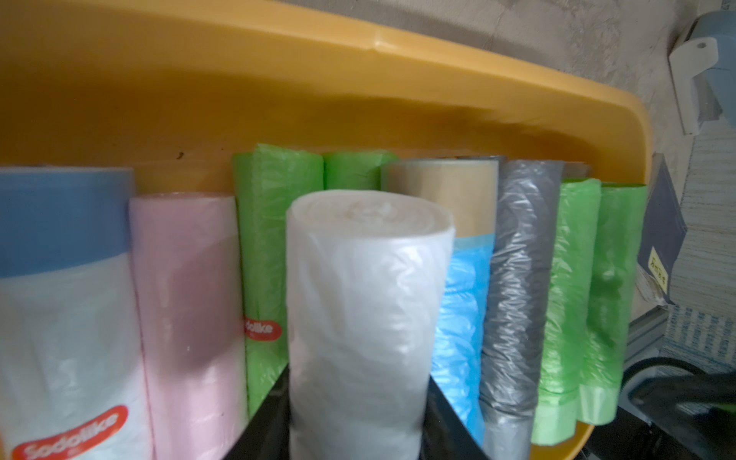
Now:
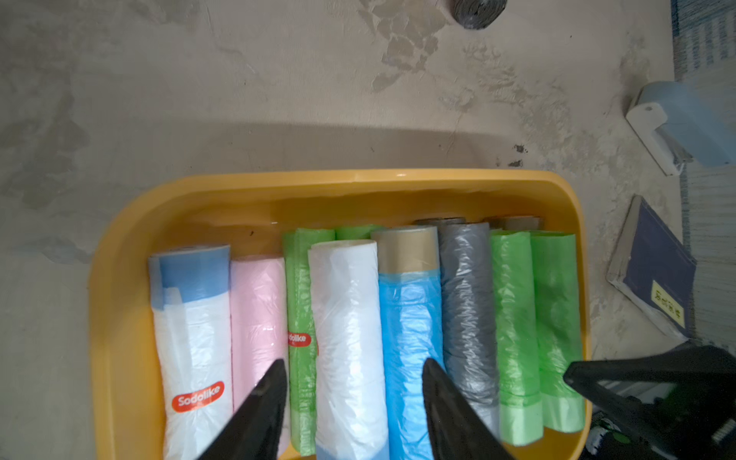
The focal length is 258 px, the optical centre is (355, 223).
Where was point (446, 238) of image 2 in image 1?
[503, 182]
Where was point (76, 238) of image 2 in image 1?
out of view
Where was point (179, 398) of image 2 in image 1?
[27, 448]
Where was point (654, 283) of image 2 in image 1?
[653, 250]
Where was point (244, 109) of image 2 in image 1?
out of view
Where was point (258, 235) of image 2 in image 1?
[193, 161]
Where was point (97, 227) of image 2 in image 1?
out of view
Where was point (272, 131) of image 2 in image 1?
out of view
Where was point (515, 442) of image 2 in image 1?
[541, 442]
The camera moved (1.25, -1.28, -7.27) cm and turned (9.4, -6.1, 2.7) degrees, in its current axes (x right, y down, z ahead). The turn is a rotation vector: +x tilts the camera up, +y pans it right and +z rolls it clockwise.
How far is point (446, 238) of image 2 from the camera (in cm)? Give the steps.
Same point in image 1: (503, 182)
Lens distortion: small
Corrected for the turn = (503, 182) rotated by (-9.4, 6.1, -2.7) degrees = (538, 215)
Parallax in x = 538 − 446 = 92 px
Pixels from centre = 538 − 355 = 183 px
Depth = (focal length × move right − pixels from centre × move ahead) / parallax = (258 × 1.25 − 183 × (-7.27)) / 92 = (322.5 − (-1330.41)) / 92 = 1652.91 / 92 = 18.0 cm
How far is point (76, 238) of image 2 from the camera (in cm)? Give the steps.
Same point in image 1: out of view, so can't triangulate
Depth ≈ 17.4 cm
